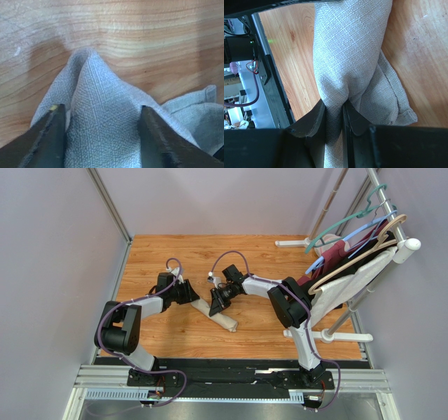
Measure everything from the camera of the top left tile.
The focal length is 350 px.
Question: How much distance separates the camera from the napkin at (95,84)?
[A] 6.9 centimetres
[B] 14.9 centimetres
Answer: [B]

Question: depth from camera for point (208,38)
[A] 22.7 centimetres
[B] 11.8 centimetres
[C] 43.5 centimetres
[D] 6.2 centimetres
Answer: [A]

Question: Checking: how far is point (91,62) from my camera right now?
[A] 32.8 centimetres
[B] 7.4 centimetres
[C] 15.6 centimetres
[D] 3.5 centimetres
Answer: [C]

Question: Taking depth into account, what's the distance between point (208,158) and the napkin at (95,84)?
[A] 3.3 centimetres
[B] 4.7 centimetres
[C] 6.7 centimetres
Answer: [C]

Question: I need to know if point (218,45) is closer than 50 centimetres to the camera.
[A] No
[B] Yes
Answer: [B]

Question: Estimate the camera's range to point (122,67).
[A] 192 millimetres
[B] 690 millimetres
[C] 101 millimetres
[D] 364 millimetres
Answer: [A]

